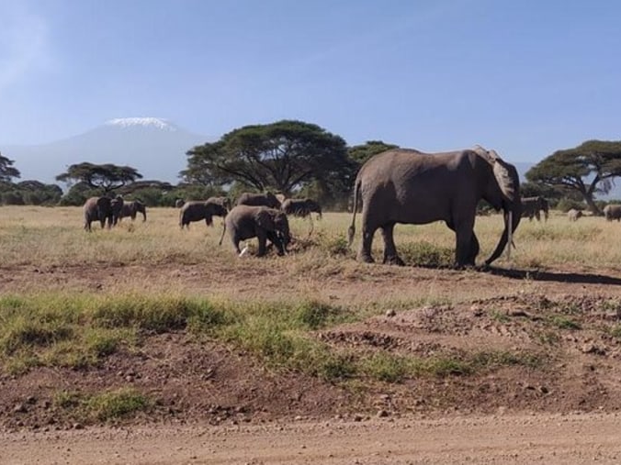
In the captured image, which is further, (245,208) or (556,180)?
(556,180)

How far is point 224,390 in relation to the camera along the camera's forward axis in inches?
240

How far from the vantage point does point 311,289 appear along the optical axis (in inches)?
422

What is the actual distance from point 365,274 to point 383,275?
0.32m

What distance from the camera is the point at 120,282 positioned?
11.3 m

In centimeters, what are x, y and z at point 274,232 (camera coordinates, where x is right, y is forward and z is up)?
(-81, 1614, 0)

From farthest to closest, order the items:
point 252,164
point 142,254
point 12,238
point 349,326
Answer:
point 252,164 > point 12,238 > point 142,254 > point 349,326

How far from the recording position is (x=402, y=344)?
7.22m

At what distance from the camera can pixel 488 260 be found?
13920mm

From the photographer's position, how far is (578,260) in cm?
1547

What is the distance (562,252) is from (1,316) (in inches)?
486

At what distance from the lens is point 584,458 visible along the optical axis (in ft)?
16.1

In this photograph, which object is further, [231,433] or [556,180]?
[556,180]

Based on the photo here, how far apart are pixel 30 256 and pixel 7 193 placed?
52.5 metres

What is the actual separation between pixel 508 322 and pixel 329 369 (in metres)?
2.51

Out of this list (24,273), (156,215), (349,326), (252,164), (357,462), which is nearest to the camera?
(357,462)

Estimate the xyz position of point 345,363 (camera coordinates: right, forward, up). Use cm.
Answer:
(32, 661, -119)

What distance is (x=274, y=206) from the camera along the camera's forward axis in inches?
1068

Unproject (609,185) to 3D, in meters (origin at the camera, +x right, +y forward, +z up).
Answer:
(21.48, 53.38, 3.37)

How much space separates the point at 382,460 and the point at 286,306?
4099mm

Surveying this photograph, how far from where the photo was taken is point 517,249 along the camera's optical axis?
55.9 feet

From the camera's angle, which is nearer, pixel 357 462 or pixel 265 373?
pixel 357 462

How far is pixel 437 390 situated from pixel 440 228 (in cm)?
1867
